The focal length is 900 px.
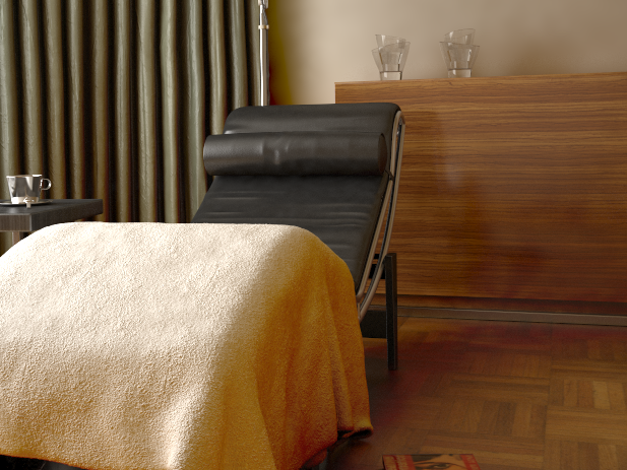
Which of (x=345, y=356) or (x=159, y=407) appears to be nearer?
(x=159, y=407)

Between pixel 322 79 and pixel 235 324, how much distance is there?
2548mm

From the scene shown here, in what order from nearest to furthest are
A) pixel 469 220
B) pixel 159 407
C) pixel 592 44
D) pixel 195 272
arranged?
pixel 159 407 < pixel 195 272 < pixel 469 220 < pixel 592 44

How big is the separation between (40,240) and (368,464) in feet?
2.72

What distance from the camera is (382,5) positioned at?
12.4 feet

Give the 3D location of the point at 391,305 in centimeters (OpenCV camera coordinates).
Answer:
(23, 20, 266)

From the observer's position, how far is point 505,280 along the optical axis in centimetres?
333

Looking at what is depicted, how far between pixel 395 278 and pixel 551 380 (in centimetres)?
51

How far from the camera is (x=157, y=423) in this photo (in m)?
1.39

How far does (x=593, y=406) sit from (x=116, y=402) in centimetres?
137

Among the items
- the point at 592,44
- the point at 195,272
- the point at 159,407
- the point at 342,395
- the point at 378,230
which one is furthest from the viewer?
the point at 592,44

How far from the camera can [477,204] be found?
10.9ft

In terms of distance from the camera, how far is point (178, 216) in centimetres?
361

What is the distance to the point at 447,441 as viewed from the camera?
6.82ft

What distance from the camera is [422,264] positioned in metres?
3.41

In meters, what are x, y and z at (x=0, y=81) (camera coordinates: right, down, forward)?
(-1.14, -0.56, 3.20)

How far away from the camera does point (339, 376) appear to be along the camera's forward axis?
1.87 metres

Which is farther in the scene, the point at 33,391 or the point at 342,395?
the point at 342,395

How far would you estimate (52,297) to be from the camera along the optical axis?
1606 millimetres

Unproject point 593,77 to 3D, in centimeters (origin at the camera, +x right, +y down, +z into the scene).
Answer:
(99, -56, 317)

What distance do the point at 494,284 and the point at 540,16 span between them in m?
1.13

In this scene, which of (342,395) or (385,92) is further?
(385,92)

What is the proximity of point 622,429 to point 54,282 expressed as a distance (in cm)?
134
